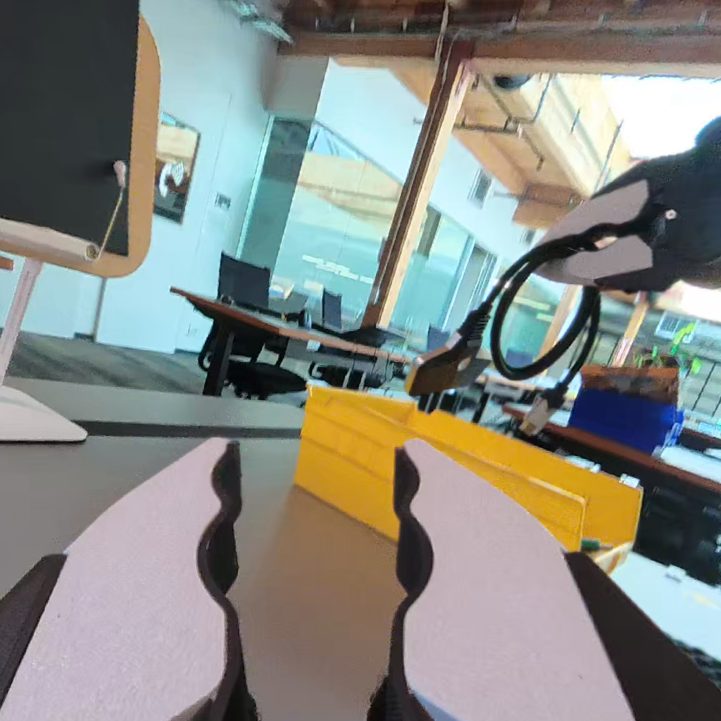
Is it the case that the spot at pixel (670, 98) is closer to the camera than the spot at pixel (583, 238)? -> No
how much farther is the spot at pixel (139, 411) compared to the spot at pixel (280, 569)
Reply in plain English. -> Depth difference is 31.0 centimetres.
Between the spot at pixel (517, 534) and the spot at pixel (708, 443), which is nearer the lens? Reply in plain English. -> Pretty sure it's the spot at pixel (517, 534).
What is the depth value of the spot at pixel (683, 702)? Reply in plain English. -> 6.5 centimetres or so.
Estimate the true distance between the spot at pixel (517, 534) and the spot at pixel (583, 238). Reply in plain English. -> They're about 45.5 centimetres apart.
